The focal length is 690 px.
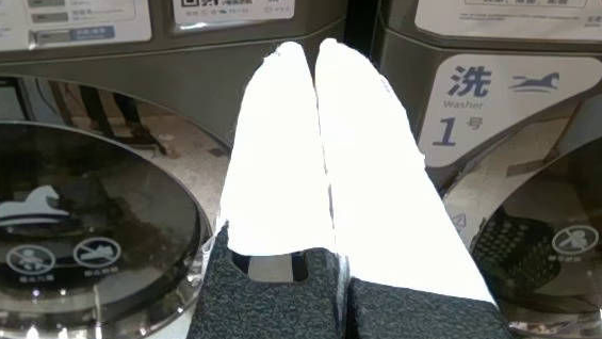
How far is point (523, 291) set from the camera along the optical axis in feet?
3.144

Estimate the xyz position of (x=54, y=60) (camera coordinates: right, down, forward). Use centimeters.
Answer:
(-21.1, -9.3, 57.5)

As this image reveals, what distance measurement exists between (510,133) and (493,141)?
1.8cm

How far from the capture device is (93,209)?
0.767 metres

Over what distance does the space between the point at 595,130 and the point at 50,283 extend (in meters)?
0.637

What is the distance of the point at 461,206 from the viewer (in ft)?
2.584

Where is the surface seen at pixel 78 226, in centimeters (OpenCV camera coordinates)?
(-25.2, 6.3, 78.0)

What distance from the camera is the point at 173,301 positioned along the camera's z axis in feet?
3.002

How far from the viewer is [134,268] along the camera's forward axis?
85.7 cm

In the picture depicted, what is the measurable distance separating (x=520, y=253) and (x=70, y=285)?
551 mm

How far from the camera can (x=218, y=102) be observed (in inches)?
25.88

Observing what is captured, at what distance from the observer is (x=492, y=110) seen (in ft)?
2.205

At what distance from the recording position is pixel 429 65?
0.630 m

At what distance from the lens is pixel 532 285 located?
3.106 ft

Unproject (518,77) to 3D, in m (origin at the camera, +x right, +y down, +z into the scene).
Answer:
(0.196, -0.085, 0.640)
